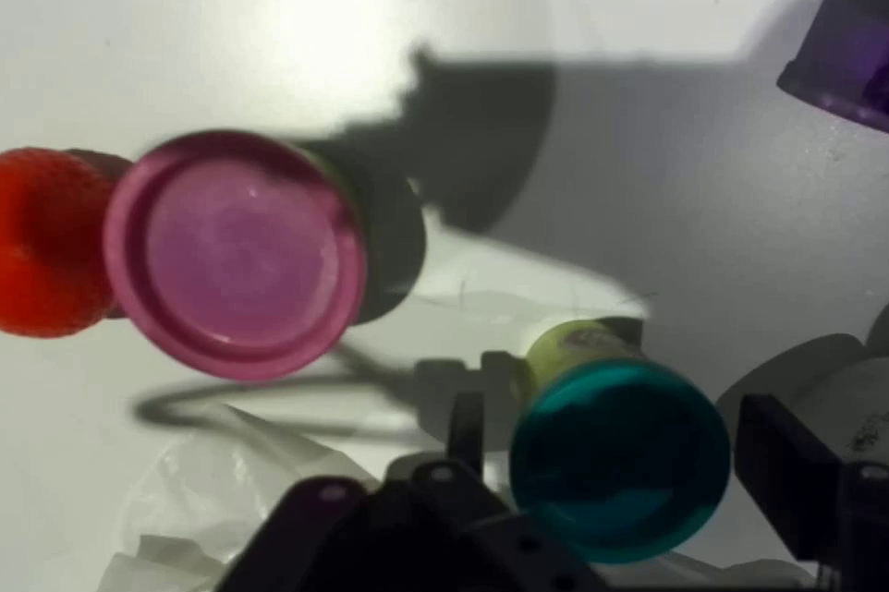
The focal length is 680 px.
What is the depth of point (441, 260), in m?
0.192
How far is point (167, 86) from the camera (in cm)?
17.5
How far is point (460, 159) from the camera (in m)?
0.183
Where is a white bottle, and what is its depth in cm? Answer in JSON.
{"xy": [887, 414], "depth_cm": 17.5}
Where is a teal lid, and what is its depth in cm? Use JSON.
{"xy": [620, 446], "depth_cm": 15.7}
